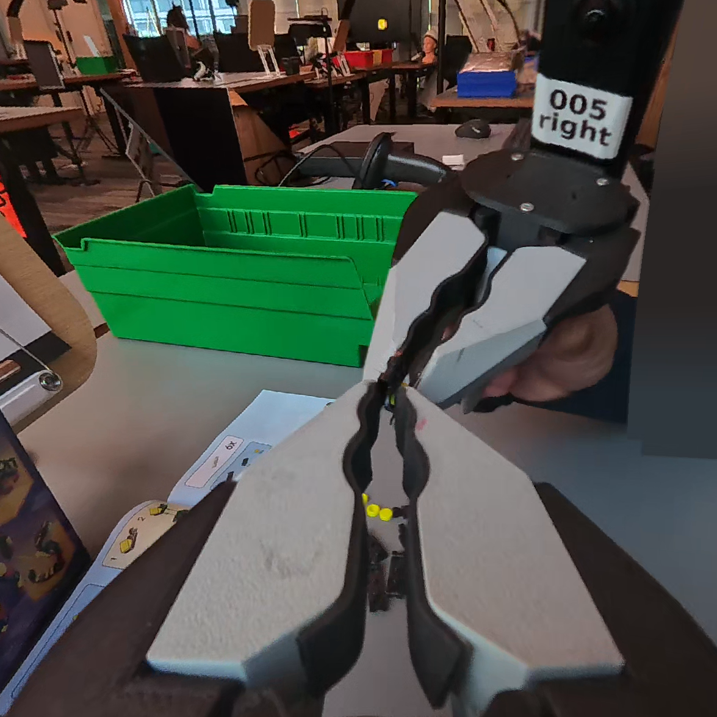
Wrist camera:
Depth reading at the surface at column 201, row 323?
Approx. 47.4 centimetres
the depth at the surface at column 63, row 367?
Approx. 34.1 centimetres
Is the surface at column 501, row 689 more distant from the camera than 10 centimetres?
No
